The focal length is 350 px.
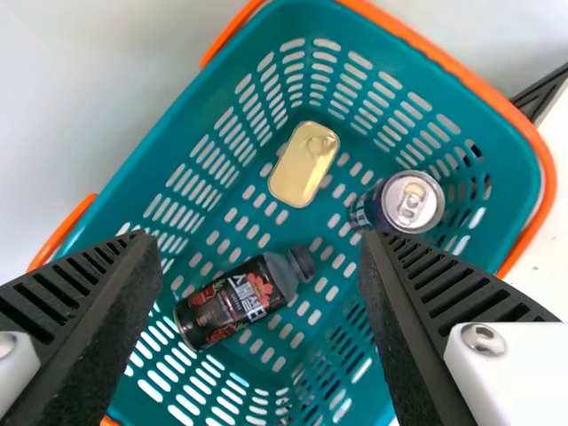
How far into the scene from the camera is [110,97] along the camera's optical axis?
32.7 centimetres

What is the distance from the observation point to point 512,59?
0.402m

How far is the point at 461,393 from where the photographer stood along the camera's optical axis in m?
0.062

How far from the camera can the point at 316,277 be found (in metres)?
0.440

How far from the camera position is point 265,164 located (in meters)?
0.456

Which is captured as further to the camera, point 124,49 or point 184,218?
point 184,218

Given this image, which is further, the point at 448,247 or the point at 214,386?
the point at 214,386

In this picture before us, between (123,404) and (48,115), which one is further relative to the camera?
(48,115)

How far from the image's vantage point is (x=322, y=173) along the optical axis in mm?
402

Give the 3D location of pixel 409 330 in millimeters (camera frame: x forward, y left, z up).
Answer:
(76, -28, -27)

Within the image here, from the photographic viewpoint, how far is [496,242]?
249 mm

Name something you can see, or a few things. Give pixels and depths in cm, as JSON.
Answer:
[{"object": "basket", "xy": [116, 191], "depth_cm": 24.6}, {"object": "coffee bottle", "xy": [233, 303], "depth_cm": 36.9}]

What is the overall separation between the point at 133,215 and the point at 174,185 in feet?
0.154

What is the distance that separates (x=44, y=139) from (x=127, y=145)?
87 mm

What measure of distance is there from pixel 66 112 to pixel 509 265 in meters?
0.375

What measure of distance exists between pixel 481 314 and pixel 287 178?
1.088ft

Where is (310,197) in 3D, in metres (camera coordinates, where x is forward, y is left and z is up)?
(0.400, -0.030, 0.012)

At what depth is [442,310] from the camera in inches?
3.23
